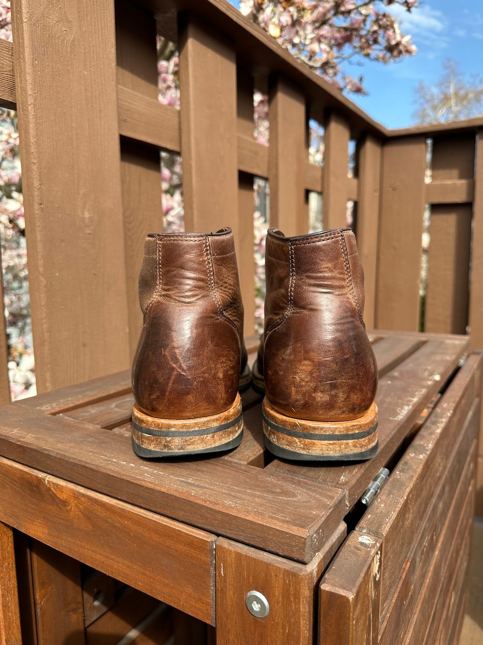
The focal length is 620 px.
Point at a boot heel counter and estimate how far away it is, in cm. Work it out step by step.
Pixel: (185, 363)
Edges: (159, 298), (196, 416)
Apparent span = √((196 - 159)² + (416 - 298)²) = 124 px
Physical span ≈ 9.8 cm
Depth = focal length × physical span / apparent span = 620 × 9.8 / 124 = 49.0 cm
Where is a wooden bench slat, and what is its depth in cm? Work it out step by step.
Pixel: (391, 414)
Edges: (327, 483), (459, 340)
Apparent span = √((459 - 327)² + (483 - 340)²) = 195 px
Physical span ≈ 19.7 cm
Depth = focal length × physical span / apparent span = 620 × 19.7 / 195 = 62.6 cm
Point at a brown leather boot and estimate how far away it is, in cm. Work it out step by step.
Pixel: (318, 350)
Edges: (310, 234), (324, 458)
Apparent span = √((324 - 310)² + (458 - 234)²) = 224 px
Physical span ≈ 18.2 cm
Depth = focal length × physical span / apparent span = 620 × 18.2 / 224 = 50.4 cm
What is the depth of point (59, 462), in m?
0.500
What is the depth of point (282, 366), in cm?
50.7
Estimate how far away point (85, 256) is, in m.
0.672
